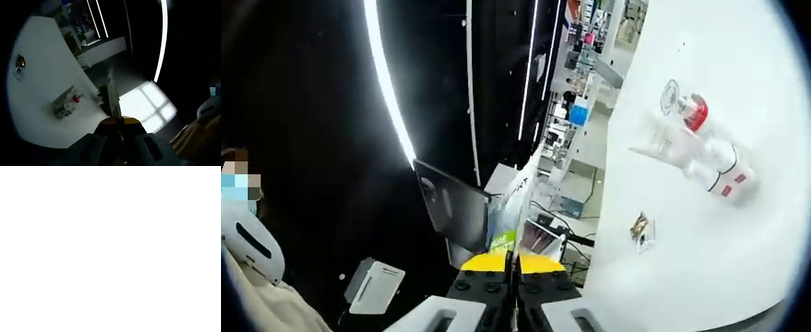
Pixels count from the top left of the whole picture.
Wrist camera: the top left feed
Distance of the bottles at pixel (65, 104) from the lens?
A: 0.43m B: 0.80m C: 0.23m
C
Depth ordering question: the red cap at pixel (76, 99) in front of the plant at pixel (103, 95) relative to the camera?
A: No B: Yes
B
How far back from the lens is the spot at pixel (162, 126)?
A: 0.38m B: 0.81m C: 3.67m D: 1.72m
D
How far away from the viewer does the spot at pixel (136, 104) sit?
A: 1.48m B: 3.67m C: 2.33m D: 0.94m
C
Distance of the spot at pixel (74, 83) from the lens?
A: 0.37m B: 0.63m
B
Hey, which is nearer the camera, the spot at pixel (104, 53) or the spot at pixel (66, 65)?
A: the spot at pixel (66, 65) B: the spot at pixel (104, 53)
A
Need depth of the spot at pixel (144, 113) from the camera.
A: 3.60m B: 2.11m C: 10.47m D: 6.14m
B
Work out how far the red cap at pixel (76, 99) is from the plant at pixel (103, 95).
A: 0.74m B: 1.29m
A
